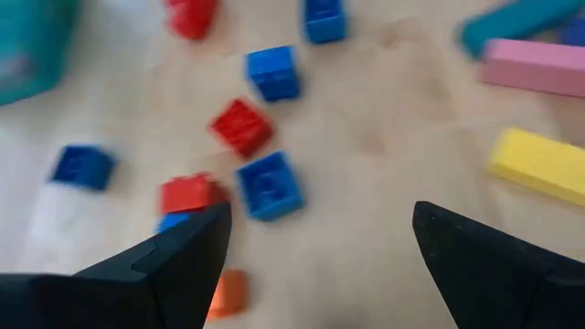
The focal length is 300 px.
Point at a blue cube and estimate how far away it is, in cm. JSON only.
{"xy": [270, 185], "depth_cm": 17.8}
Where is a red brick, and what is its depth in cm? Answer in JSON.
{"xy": [190, 193], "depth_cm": 17.5}
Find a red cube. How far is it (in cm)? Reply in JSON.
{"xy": [239, 127], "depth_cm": 19.8}
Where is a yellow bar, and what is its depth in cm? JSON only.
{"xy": [540, 164], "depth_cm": 15.0}
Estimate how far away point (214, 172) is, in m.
0.213
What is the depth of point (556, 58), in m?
0.157
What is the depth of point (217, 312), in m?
0.150
